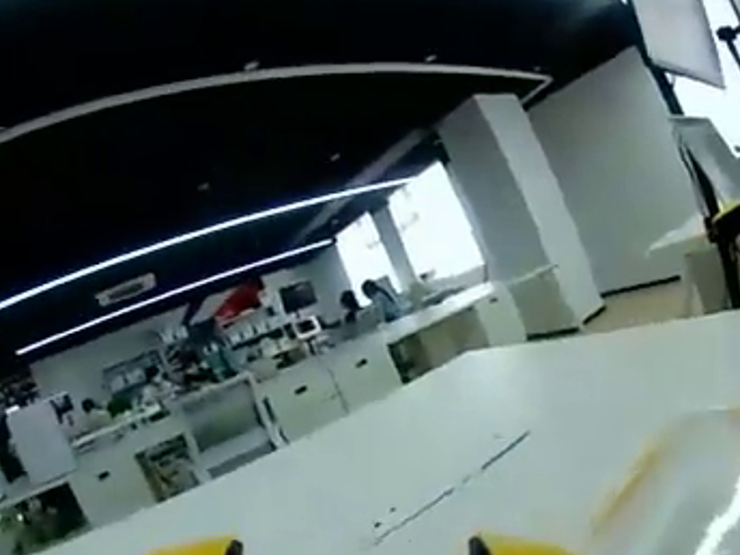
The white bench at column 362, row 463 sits 0.74m from the camera.
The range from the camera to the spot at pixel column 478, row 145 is 4.59m.
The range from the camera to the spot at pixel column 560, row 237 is 4.46m.
